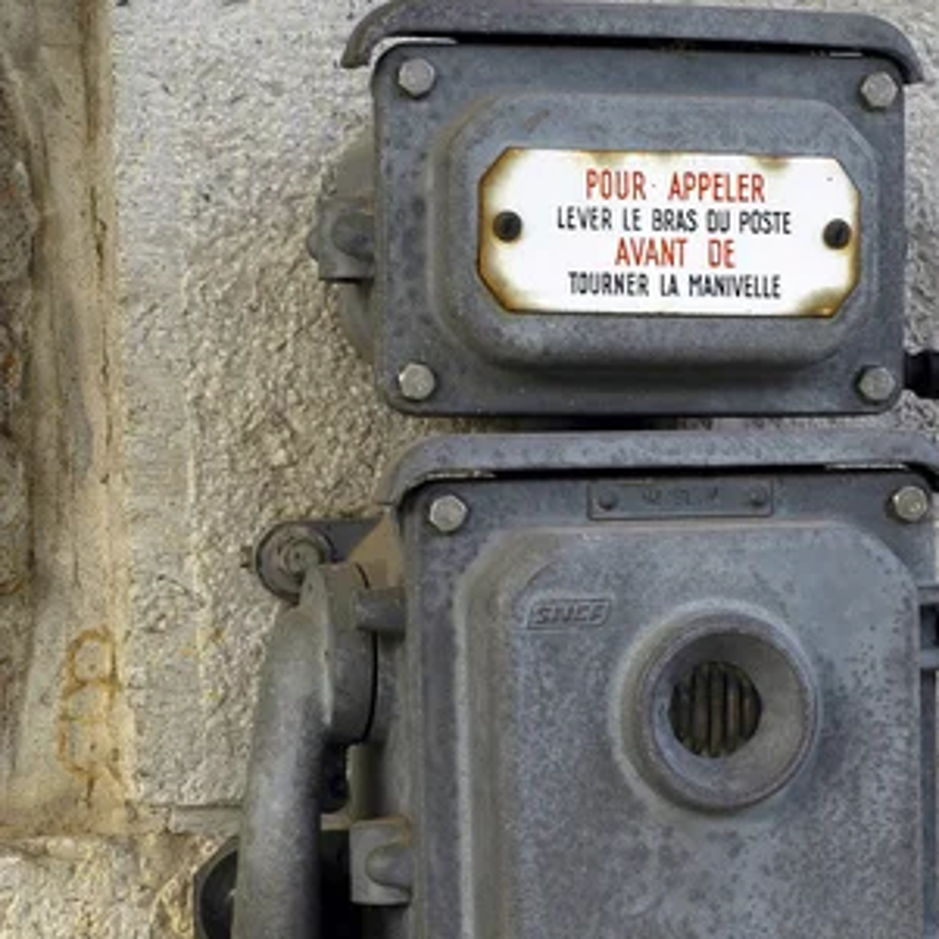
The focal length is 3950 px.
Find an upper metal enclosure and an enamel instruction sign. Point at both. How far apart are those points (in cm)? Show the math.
Upper metal enclosure: pixel (647, 126), depth ≈ 118.4 cm
Enamel instruction sign: pixel (669, 235), depth ≈ 119.0 cm
Difference across the image ≈ 3.3 cm
Depth difference = 119.0 - 118.4 = 0.6 cm
Straight-line distance = √(difference across the image² + depth difference²) = √(3.3² + 0.6²) = 3.4 cm
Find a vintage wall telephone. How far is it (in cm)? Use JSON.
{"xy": [584, 700], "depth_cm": 115.9}
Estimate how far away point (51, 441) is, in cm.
130.9
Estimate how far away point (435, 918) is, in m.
1.173
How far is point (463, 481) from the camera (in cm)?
117.2
